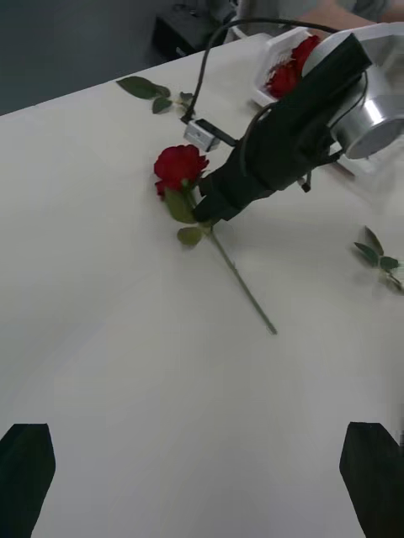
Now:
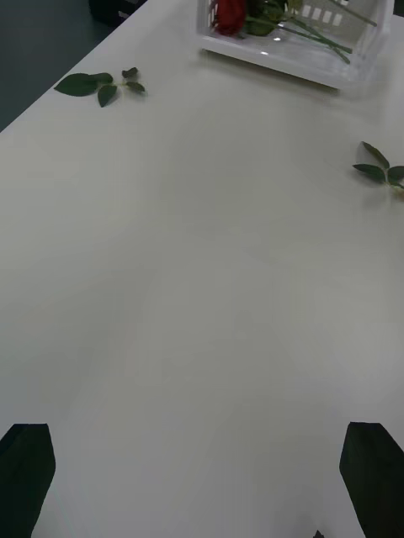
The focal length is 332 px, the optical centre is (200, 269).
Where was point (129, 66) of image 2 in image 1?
[187, 91]
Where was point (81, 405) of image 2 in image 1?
[52, 370]
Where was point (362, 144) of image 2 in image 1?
[364, 227]
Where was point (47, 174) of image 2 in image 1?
[86, 150]
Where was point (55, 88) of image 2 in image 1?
[117, 82]
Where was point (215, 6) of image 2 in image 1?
[272, 71]
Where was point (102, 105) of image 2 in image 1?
[154, 112]
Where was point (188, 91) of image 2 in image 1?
[232, 130]
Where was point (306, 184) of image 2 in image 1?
[312, 243]
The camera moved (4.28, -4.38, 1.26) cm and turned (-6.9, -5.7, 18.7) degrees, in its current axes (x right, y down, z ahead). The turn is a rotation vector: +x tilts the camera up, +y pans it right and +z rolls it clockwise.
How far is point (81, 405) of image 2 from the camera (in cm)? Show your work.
In image 1: (52, 370)
Lens distortion: small
With the camera's turn undone = (52, 370) rotated by (6.9, 5.7, -18.7) degrees = (125, 359)
Parallax in y = 359 - 405 = -46 px
Pixels from centre = 359 - 269 = 90 px
Depth = (focal length * move down - pixels from centre * move ahead) / parallax = (332 * (-4.38) - 90 * 1.26) / (-46) = (-1454.16 - 113.4) / (-46) = -1567.56 / (-46) = 34.1 cm
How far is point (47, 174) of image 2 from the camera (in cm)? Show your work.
In image 1: (86, 150)
Lens distortion: small
With the camera's turn undone = (86, 150) rotated by (6.9, 5.7, -18.7) degrees = (79, 147)
Parallax in x = 79 - 47 = 32 px
Pixels from centre = 79 - 200 = -121 px
Depth = (focal length * move right - pixels from centre * move ahead) / parallax = (332 * 4.28 - (-121) * 1.26) / 32 = (1420.96 - (-152.46)) / 32 = 1573.42 / 32 = 49.2 cm
